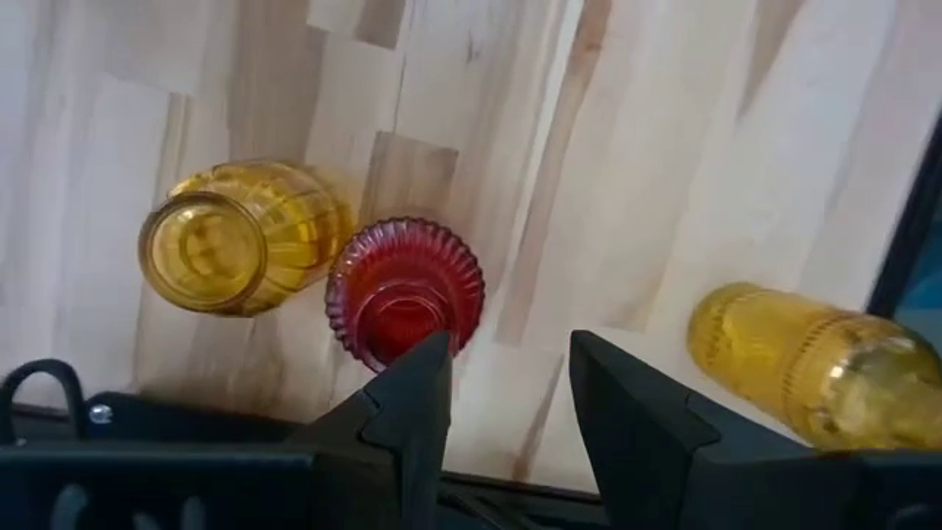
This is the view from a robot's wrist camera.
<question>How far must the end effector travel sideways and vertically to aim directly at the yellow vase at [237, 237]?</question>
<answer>Left by 83 millimeters, then up by 14 millimeters</answer>
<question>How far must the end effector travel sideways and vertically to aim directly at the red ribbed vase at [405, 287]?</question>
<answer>Left by 30 millimeters, then up by 3 millimeters</answer>
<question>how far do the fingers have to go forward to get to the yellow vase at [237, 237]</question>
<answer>45 millimeters</answer>
